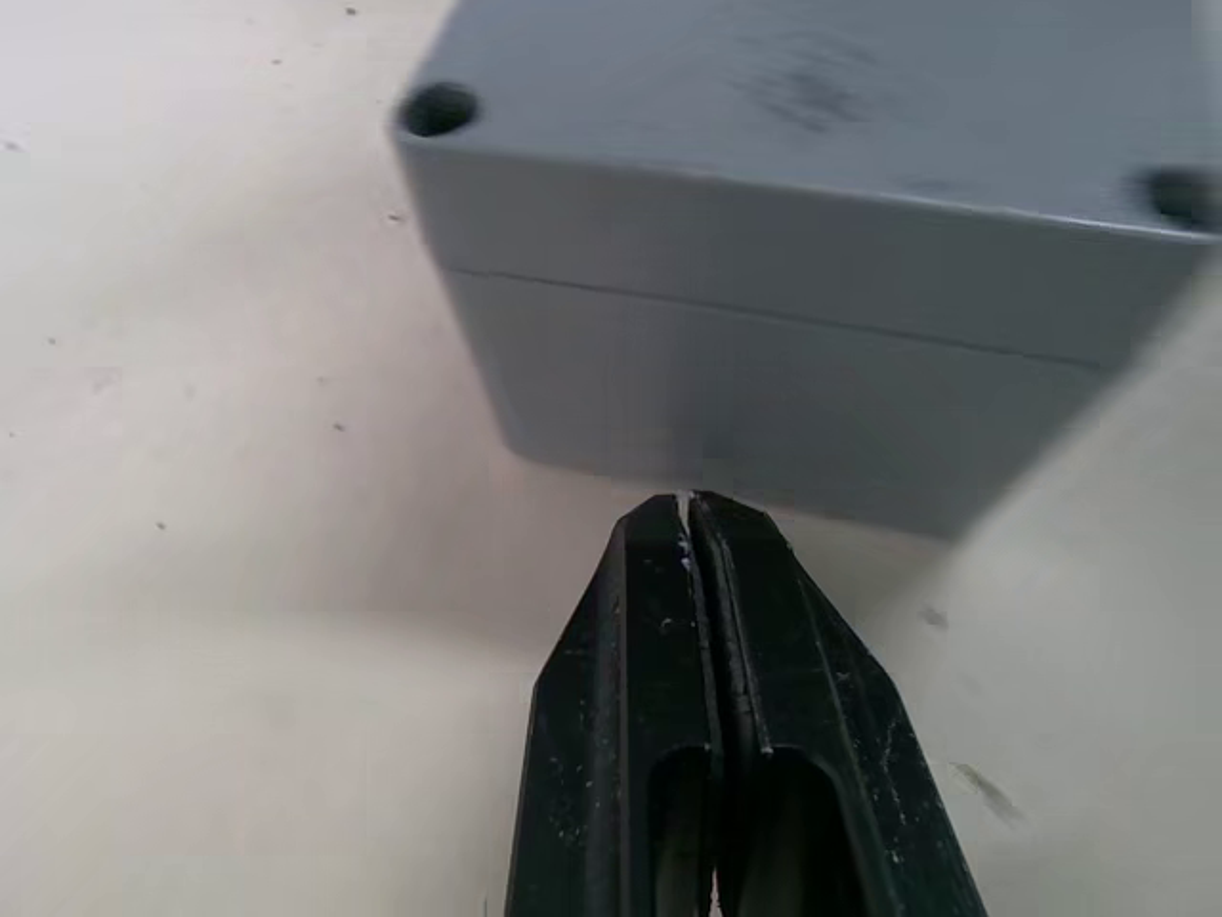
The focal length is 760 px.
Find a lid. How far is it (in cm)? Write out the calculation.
Location: (800, 94)
Endpoints: (415, 183), (1207, 183)
Apparent size = 1207 - 415 = 792 px
Real size ≈ 6.7 cm
Depth = focal length × real size / apparent size = 760 × 6.7 / 792 = 6.4 cm
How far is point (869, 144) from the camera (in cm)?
6.3
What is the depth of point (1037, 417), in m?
0.08
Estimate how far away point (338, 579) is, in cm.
10.7
